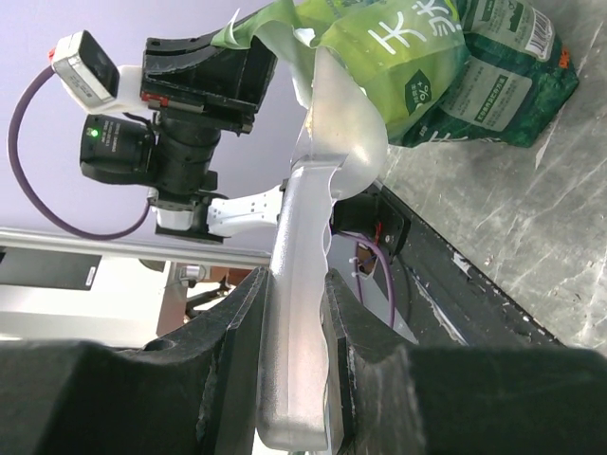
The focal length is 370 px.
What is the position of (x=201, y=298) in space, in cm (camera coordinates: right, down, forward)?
(-42.7, 28.5, 145.8)

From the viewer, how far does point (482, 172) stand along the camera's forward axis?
36.5cm

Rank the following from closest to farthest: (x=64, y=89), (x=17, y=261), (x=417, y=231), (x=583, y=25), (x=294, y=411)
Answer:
1. (x=294, y=411)
2. (x=583, y=25)
3. (x=417, y=231)
4. (x=64, y=89)
5. (x=17, y=261)

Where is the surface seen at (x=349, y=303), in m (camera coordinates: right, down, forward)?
(0.010, 0.021, 0.100)

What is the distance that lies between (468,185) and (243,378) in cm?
35.5

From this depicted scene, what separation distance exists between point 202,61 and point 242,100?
0.151 feet

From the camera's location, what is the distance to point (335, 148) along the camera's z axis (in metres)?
0.175

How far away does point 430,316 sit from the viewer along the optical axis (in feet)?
1.359

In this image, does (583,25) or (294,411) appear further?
(583,25)

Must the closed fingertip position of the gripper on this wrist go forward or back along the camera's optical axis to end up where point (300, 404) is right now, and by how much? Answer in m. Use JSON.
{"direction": "back", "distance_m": 0.040}

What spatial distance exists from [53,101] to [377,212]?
62.6cm

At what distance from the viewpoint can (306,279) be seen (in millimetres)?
134

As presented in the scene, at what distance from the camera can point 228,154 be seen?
0.794 meters

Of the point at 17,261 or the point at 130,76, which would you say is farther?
the point at 17,261

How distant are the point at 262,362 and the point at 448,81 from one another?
22.6 centimetres

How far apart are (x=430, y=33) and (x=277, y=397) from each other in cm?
23.3

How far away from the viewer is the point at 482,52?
27.4 cm

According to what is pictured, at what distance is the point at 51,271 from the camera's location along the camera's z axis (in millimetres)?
877

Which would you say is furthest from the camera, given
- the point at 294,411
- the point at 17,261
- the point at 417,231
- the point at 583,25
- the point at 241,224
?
the point at 17,261

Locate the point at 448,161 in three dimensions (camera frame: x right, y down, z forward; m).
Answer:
(0.157, -0.073, 0.424)

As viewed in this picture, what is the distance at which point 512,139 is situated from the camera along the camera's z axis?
12.22 inches

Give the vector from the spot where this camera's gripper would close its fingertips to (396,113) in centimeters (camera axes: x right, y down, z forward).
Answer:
(6.4, -9.5, 10.6)

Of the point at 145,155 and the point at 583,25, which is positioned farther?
the point at 145,155

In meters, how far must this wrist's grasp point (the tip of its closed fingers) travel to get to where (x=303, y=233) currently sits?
0.016

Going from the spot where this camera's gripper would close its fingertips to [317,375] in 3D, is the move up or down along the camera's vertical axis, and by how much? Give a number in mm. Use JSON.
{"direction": "down", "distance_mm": 28}

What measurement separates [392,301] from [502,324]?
170 millimetres

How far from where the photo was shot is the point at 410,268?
47.2cm
